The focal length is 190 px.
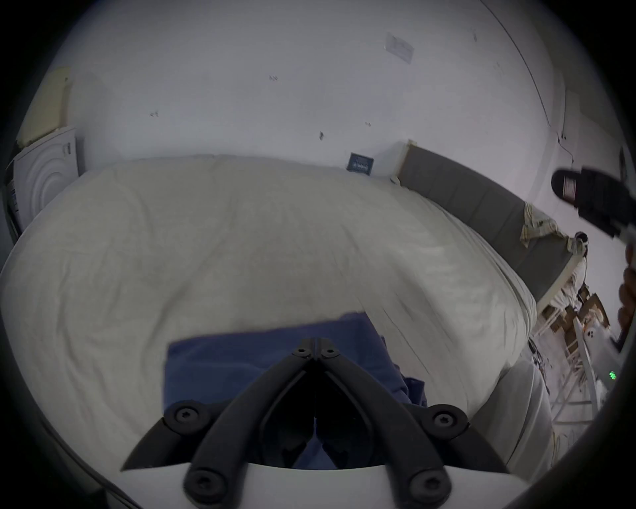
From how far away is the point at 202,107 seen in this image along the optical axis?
64.5 cm

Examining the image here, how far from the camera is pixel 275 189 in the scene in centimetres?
53.1

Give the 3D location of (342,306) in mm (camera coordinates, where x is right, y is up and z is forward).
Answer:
(34, -74, 265)

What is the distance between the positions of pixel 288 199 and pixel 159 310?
1.314 feet

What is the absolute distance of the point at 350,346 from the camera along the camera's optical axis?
205 millimetres

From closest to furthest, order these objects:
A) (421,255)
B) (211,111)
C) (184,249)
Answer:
(184,249) → (421,255) → (211,111)

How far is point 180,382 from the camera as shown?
117 mm

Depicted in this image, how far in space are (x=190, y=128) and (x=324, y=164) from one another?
2.663 ft

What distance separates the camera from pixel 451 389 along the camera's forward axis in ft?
0.60

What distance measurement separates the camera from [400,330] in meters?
0.26

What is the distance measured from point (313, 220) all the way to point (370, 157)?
0.95 m

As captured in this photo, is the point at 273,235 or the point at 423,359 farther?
the point at 273,235

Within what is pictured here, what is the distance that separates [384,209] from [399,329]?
472mm

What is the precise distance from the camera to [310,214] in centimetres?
45.4

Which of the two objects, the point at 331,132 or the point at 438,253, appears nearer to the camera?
the point at 438,253

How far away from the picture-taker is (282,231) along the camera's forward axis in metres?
0.37

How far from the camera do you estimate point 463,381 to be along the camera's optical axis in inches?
7.59

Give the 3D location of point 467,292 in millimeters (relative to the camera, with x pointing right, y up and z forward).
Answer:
(374, -93, 371)

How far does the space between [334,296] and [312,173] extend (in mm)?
656

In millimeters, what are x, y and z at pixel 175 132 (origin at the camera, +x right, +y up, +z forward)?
(-763, 658, 669)

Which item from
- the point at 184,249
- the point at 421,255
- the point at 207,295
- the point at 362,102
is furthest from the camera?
the point at 362,102

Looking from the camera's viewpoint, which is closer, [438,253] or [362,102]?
[438,253]

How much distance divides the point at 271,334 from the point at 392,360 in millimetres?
160
